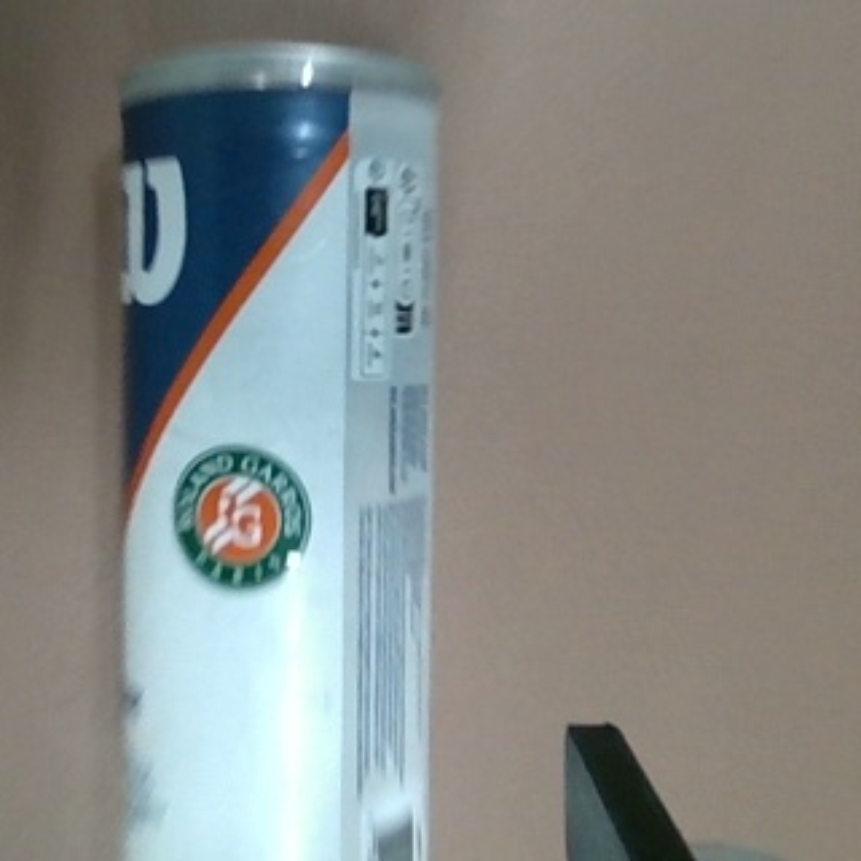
Along the approach direction, how far is the can at (280, 162) past the fingertips, in millimetres? Just the number.
46
I'm trying to aim at the can at (280, 162) — tell me the sideways and up/down shift. Report lengths in millimetres. Just the number. Positive means right and down.
+2, -95
